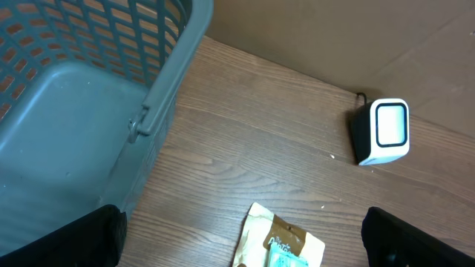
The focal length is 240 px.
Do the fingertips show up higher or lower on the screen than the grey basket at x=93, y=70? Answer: lower
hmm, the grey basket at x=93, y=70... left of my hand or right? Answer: left
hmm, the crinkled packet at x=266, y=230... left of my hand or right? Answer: right
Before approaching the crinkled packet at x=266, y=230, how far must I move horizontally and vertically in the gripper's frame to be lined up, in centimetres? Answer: right 4.7 centimetres / down 26.0 centimetres
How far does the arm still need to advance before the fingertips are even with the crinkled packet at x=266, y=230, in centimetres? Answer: 23.0 centimetres
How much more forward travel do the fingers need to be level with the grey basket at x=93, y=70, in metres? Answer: 0.360 metres
